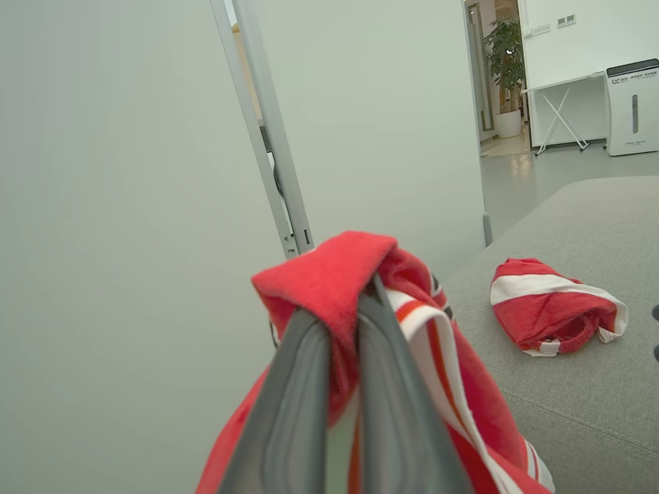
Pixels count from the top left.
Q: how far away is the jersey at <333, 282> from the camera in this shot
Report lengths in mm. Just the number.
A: 81
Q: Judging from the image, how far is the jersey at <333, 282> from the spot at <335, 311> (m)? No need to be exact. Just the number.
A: 0.01
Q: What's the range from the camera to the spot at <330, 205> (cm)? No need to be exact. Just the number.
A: 82
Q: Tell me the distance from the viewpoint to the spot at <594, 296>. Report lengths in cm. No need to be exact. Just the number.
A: 40
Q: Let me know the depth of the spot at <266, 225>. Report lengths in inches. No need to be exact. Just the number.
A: 28
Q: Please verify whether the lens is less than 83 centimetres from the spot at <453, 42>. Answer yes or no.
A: no
